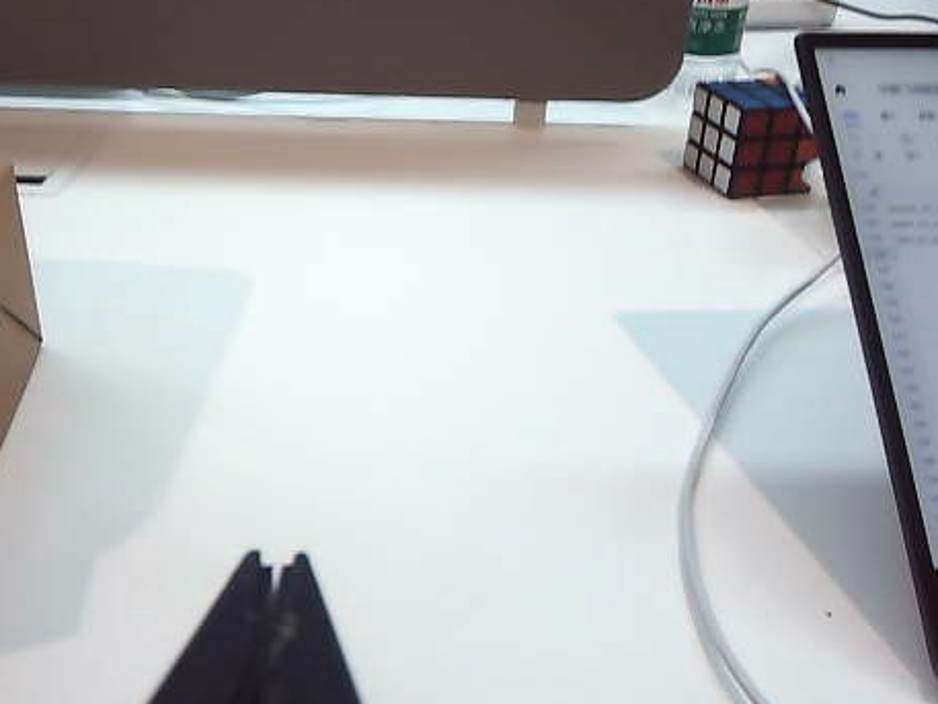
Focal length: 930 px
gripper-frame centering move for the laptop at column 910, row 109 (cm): right: 18.5 / down: 4.7
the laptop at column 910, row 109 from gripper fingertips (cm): 29.7
